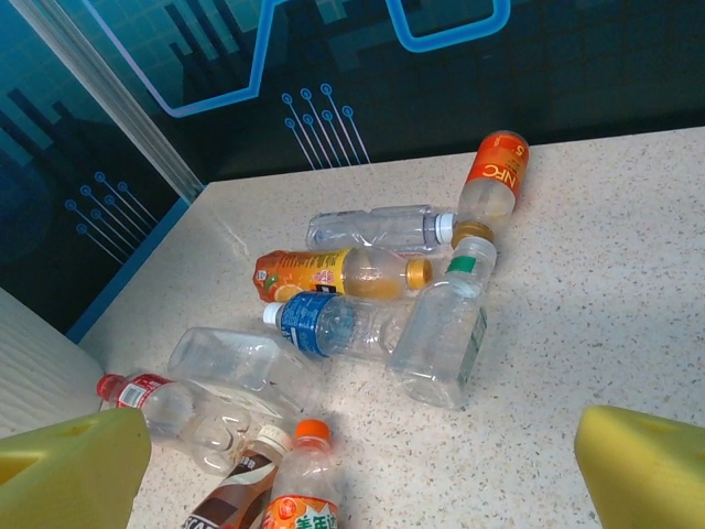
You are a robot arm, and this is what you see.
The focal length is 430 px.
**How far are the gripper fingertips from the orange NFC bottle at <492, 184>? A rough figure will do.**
40 centimetres

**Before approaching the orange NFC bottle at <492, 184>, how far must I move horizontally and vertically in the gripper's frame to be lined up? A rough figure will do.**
Right by 14 centimetres; down by 5 centimetres

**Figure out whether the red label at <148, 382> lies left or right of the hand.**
Left

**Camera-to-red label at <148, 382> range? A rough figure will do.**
45 centimetres

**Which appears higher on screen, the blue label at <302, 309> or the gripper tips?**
The blue label at <302, 309>

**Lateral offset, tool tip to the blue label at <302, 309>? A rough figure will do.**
Left by 5 centimetres

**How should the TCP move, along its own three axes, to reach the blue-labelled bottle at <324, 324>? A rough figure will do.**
Left by 3 centimetres; down by 15 centimetres; forward by 27 centimetres

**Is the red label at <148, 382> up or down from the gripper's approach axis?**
Down

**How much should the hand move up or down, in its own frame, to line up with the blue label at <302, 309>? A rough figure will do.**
Down by 15 centimetres

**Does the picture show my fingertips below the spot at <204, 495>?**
No

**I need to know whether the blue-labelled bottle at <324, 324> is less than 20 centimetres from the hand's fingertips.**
No

